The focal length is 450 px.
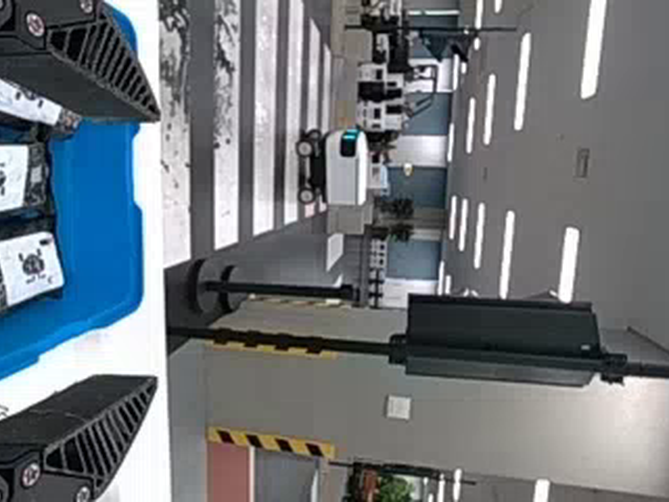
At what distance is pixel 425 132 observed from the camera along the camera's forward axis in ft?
33.775

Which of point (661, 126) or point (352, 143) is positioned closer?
point (661, 126)

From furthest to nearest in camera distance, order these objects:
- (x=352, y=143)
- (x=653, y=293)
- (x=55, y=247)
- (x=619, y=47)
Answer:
(x=352, y=143) → (x=619, y=47) → (x=653, y=293) → (x=55, y=247)

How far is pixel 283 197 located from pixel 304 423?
2251 millimetres

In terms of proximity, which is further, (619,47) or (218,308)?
(619,47)

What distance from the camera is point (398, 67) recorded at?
363.40 inches

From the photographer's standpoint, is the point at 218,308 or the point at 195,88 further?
the point at 218,308

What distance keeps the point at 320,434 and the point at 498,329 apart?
55.06 inches

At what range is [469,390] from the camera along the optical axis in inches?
98.03

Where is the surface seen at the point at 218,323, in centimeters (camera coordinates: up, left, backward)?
(-45.7, 73.6, -284.7)

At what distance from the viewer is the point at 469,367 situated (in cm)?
181.4

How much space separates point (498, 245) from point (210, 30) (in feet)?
17.525

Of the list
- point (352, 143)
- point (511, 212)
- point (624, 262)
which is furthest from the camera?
point (511, 212)

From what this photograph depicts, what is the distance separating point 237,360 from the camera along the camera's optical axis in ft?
8.778

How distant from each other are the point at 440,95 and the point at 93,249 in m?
10.558

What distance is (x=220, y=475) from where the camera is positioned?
2.951 metres

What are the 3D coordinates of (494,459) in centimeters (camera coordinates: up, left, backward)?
(-116.2, -88.9, -253.7)

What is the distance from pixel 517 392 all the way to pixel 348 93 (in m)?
6.318

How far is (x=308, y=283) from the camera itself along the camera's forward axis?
5.729m

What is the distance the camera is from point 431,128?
10.262m

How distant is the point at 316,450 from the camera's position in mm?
2695

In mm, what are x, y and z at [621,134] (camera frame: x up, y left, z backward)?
(885, -2184, -3471)

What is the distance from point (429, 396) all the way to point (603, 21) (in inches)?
143.44
